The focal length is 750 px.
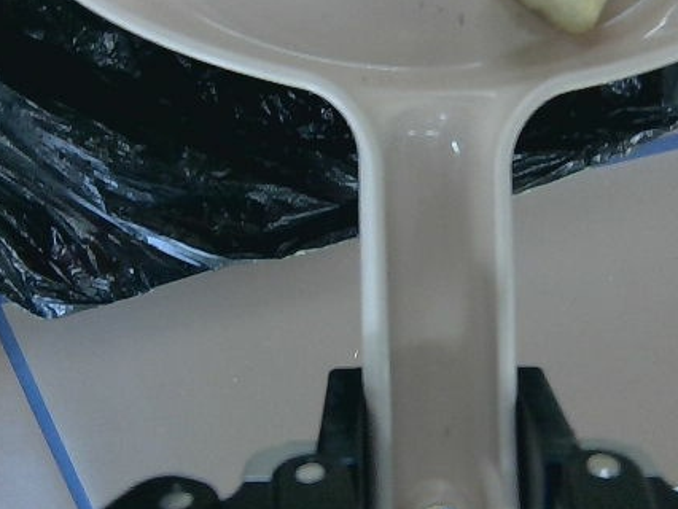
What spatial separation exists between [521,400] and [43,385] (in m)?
0.404

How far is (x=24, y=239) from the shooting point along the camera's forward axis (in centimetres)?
33.9

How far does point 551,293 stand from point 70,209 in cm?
27.1

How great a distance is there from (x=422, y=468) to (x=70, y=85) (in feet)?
0.813

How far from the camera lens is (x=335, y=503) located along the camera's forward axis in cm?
10.4

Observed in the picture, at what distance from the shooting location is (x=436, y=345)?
150 mm

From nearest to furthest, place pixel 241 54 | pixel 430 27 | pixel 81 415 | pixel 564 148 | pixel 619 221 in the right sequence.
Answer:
pixel 241 54, pixel 430 27, pixel 564 148, pixel 619 221, pixel 81 415

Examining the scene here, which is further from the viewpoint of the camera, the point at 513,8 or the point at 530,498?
the point at 513,8

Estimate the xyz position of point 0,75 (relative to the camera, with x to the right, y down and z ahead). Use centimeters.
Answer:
(-13.7, -7.3, 30.9)

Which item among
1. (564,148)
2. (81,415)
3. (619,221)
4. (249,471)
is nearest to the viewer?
(249,471)

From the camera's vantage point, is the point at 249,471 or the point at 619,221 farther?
the point at 619,221

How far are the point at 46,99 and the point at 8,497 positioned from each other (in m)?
0.309

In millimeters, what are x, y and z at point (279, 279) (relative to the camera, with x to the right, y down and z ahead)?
(-35, 15, 447)

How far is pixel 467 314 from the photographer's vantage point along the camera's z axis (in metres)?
0.150

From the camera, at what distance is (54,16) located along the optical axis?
1.149 feet

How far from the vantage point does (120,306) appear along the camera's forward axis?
45.7 cm

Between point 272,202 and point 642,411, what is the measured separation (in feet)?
0.931

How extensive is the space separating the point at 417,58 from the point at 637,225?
26.8 cm

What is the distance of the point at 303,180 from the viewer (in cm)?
33.3

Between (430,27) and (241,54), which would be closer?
(241,54)

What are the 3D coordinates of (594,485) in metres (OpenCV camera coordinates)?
(0.037, 0.033, 0.105)

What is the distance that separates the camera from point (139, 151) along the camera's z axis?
0.318 meters

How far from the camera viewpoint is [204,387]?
1.547 feet
